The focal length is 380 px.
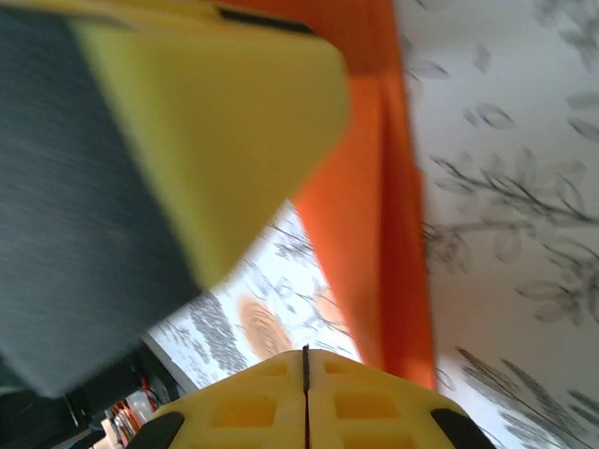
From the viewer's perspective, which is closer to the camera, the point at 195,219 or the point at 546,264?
the point at 195,219

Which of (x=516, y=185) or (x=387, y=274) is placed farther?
(x=387, y=274)

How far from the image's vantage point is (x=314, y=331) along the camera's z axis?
0.134 m

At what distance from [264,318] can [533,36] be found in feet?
0.438

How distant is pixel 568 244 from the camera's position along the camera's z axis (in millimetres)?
63

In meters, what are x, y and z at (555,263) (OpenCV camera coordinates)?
(0.045, 0.007, 0.066)

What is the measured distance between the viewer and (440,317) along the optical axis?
8.9cm

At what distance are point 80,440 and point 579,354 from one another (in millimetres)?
430

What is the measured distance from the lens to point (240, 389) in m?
0.070

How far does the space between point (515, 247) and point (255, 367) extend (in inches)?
2.23

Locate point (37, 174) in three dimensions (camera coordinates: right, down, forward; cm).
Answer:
(-2.8, -0.5, 4.0)

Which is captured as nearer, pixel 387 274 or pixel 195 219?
pixel 195 219

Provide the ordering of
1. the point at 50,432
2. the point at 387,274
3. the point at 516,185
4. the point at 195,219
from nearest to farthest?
the point at 195,219
the point at 516,185
the point at 387,274
the point at 50,432

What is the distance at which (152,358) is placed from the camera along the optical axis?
380mm

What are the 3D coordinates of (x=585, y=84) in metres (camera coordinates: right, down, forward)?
(0.041, -0.020, 0.054)

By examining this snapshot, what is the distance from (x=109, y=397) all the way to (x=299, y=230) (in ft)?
1.241

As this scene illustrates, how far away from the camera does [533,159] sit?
6.2cm

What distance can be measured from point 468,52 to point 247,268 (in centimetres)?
11.4

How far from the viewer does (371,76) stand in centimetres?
7.8

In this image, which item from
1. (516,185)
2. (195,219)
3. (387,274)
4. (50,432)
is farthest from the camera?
(50,432)

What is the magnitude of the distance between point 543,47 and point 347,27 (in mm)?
38

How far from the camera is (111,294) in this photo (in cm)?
4.9

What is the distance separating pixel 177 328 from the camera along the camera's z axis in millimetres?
273
